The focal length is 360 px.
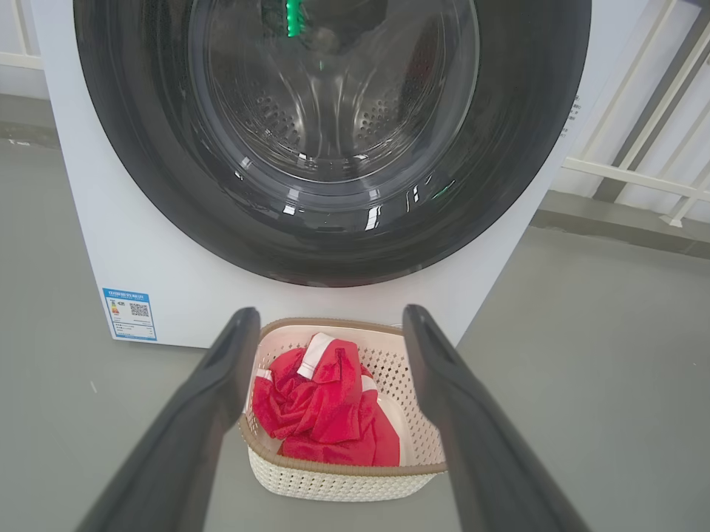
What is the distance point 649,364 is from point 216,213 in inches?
39.05

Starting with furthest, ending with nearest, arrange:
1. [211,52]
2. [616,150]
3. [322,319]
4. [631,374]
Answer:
[616,150] → [631,374] → [322,319] → [211,52]

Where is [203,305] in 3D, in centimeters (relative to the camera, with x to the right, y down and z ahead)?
(-24.2, 6.3, 56.7)

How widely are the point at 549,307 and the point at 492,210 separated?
65.3cm

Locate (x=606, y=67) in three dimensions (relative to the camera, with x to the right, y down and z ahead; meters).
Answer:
(0.280, -0.222, 0.408)

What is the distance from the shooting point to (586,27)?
330 millimetres

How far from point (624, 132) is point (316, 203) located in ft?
4.569

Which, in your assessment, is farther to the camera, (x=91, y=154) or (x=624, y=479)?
(x=624, y=479)

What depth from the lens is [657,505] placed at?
592mm

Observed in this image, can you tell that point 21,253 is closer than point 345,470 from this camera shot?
No

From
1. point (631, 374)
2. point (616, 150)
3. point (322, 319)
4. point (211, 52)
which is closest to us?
point (211, 52)

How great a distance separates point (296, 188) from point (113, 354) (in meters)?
0.452

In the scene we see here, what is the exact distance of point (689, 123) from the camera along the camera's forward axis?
1.282 m

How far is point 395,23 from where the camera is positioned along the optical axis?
0.368 metres

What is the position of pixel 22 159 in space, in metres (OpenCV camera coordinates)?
(-0.990, -0.316, 0.979)

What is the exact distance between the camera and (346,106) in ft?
1.405

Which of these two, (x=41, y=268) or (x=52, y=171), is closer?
(x=41, y=268)

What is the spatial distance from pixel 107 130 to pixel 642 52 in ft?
4.925

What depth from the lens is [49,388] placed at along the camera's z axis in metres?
0.537

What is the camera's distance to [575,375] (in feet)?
2.603

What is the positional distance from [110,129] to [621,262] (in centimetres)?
145.9

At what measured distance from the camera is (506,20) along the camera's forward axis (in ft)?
1.101

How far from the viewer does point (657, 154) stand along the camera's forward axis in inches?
53.42
